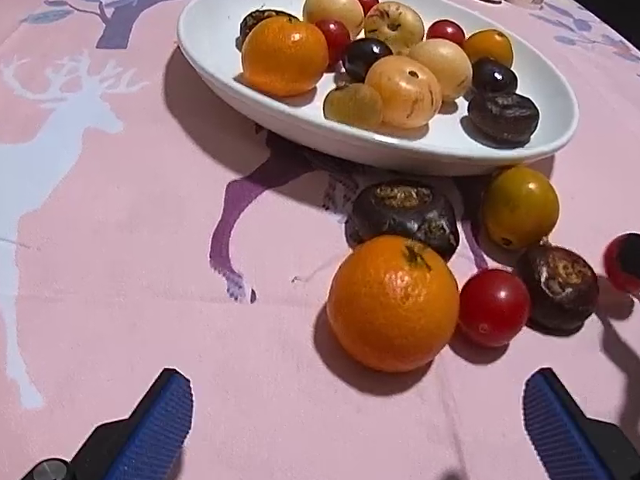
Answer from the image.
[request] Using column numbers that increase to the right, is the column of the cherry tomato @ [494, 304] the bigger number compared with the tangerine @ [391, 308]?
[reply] Yes.
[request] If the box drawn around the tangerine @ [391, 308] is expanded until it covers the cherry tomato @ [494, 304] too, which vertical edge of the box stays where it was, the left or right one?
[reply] Left.
